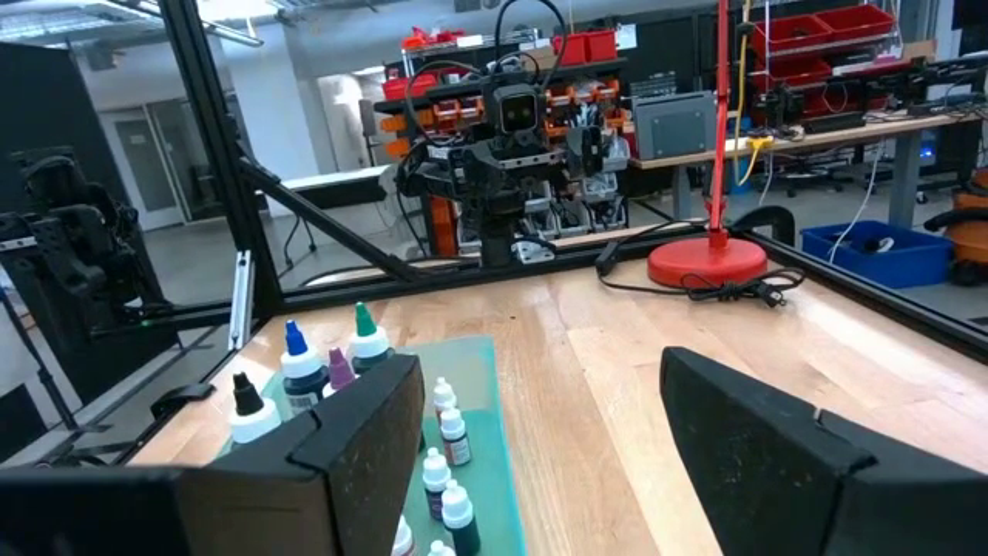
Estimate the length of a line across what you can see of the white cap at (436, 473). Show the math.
Real span ≈ 2.6 cm
Opposite edges: (436, 448), (436, 491)
Span in pixels = 491 − 448 = 43 px
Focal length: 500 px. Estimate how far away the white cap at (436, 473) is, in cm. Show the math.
Depth = focal length × real span ÷ span in pixels = 500 × 2.6 ÷ 43 = 30.2 cm
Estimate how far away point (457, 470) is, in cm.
36.5
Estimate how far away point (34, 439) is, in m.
2.393
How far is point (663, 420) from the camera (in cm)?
38.1
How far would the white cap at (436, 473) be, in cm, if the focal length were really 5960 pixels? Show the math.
Depth = focal length × real span ÷ span in pixels = 5960 × 2.6 ÷ 43 = 360.4 cm
